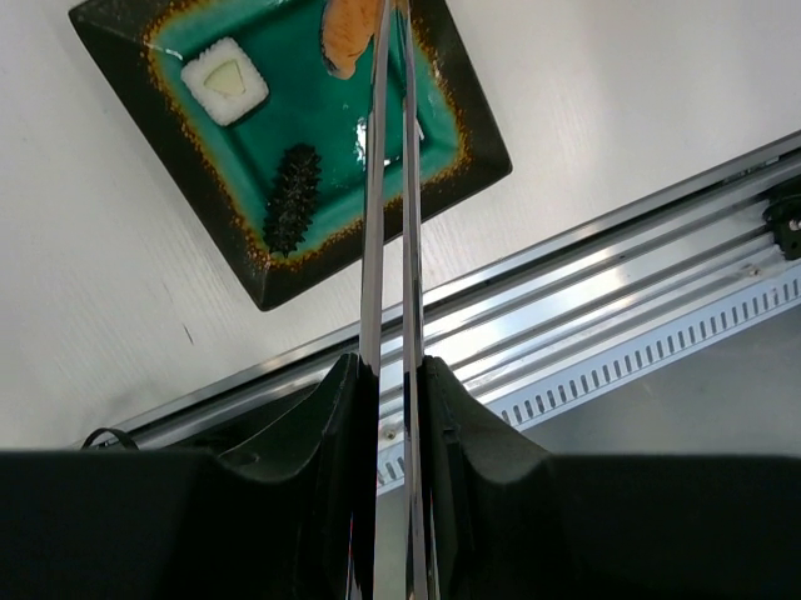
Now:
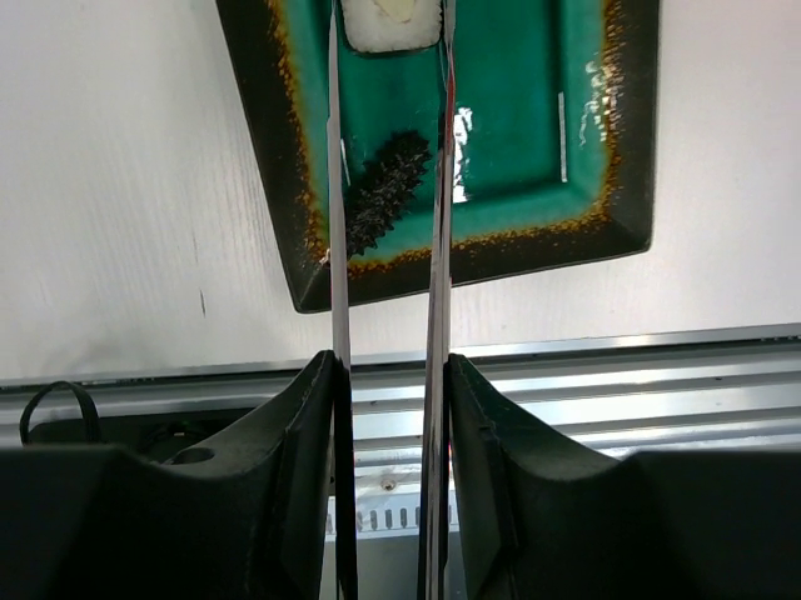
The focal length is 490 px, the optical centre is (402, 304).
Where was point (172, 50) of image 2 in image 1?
[100, 147]
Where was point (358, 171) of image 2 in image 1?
[270, 188]
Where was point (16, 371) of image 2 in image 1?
[59, 442]
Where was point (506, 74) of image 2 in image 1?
[352, 79]
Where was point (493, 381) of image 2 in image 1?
[441, 319]
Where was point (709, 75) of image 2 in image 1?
[505, 28]
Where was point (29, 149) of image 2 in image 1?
[16, 258]
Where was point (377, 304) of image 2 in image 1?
[321, 285]
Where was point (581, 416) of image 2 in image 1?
[524, 324]
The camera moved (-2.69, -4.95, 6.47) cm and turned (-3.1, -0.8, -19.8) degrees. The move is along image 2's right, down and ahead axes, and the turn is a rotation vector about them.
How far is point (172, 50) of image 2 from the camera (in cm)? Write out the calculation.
In image 1: (100, 147)
Lens distortion: small
Corrected for the turn = (100, 147) rotated by (3.1, 0.8, 19.8) degrees = (179, 25)
Parallax in y = 25 - 50 = -25 px
Pixels from centre = 25 - 304 = -279 px
Depth = (focal length * move down - pixels from centre * move ahead) / parallax = (490 * (-4.95) - (-279) * 6.47) / (-25) = (-2425.5 - (-1805.13)) / (-25) = -620.37 / (-25) = 24.8 cm
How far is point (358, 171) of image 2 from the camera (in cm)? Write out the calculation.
In image 1: (270, 188)
Lens distortion: small
Corrected for the turn = (270, 188) rotated by (3.1, 0.8, 19.8) degrees = (327, 123)
Parallax in y = 123 - 171 = -48 px
Pixels from centre = 123 - 304 = -181 px
Depth = (focal length * move down - pixels from centre * move ahead) / parallax = (490 * (-4.95) - (-181) * 6.47) / (-48) = (-2425.5 - (-1171.07)) / (-48) = -1254.43 / (-48) = 26.1 cm
